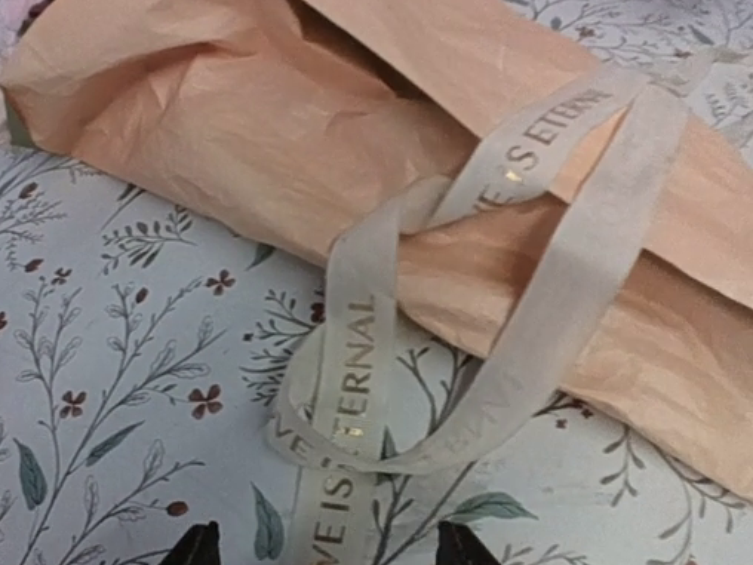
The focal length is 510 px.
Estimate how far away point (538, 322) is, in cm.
14.6
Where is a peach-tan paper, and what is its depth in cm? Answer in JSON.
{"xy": [181, 70], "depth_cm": 21.6}
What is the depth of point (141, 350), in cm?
20.0
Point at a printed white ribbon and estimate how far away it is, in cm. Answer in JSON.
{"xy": [337, 381], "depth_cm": 16.6}
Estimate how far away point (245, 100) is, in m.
0.210
